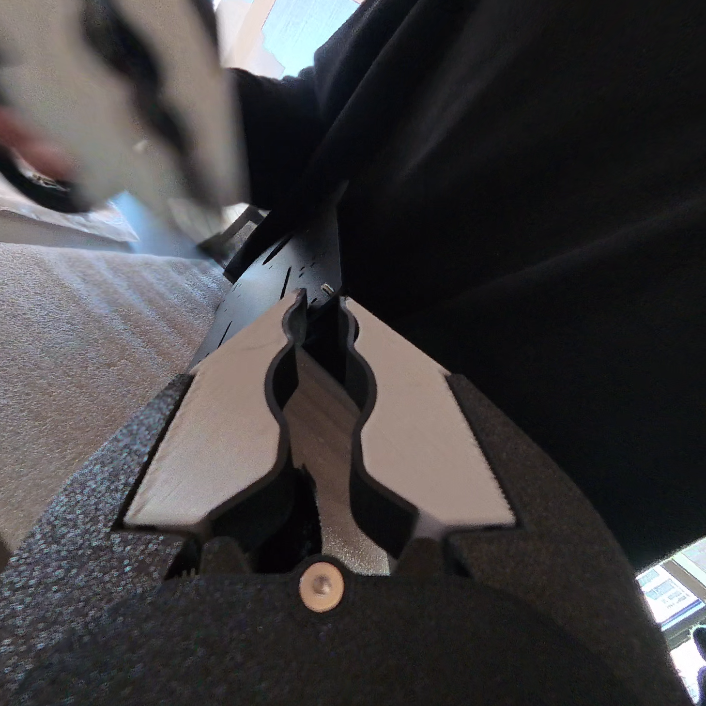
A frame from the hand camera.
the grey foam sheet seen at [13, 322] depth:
19 centimeters.
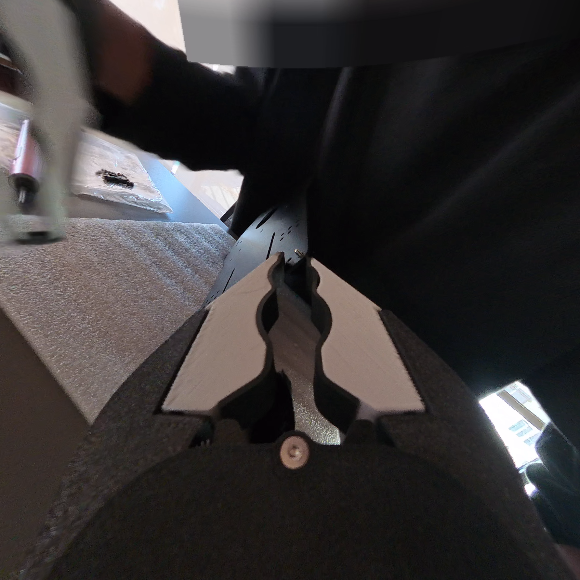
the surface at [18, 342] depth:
15 centimeters.
